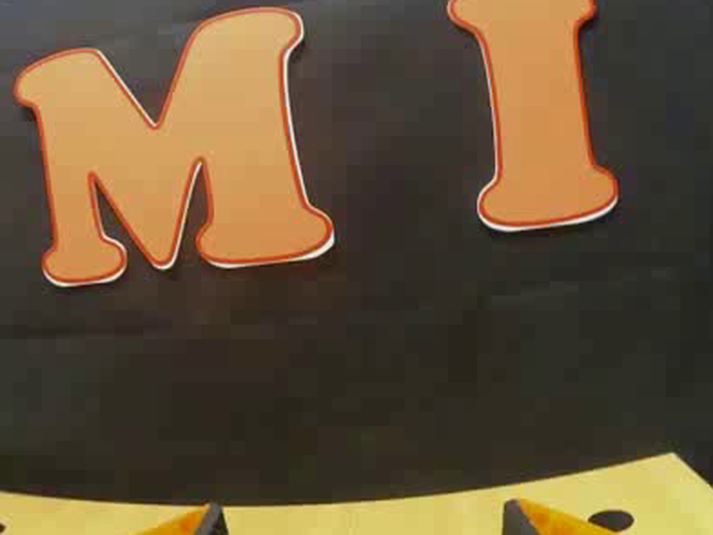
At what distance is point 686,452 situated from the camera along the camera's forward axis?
2.164 ft

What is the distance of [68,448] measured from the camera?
2.340ft

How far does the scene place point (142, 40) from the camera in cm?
58.0

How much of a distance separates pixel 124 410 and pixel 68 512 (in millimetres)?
229

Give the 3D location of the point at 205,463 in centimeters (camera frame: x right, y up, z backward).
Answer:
(-19.3, -28.7, -70.2)

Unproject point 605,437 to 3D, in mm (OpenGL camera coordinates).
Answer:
(312, -244, -663)

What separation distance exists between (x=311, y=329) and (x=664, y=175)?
44.7cm

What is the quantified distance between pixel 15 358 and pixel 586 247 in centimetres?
73.2

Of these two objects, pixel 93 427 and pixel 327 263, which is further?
pixel 93 427

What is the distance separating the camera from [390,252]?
62.0 cm

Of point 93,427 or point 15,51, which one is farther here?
point 93,427

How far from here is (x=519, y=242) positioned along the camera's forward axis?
613 mm

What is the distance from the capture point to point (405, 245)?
2.027ft

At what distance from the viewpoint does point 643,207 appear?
599 mm

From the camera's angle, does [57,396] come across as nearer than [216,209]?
No

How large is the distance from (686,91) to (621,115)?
0.096 metres

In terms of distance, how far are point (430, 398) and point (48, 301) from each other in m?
0.485

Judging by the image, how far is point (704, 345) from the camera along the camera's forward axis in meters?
0.627

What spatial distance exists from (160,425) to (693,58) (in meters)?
0.824

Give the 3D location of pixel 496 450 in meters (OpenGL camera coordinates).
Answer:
(0.171, -0.255, -0.674)

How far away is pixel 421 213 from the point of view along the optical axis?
24.00 inches
